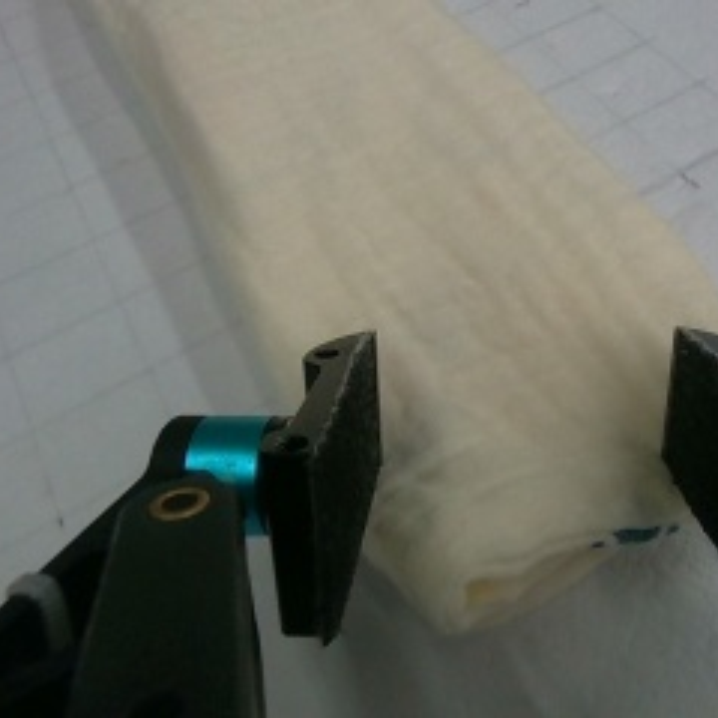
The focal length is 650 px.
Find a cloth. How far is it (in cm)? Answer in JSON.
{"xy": [411, 210], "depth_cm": 13.0}
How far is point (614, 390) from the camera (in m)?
0.101
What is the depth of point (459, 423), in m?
0.099
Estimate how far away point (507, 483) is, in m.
0.094
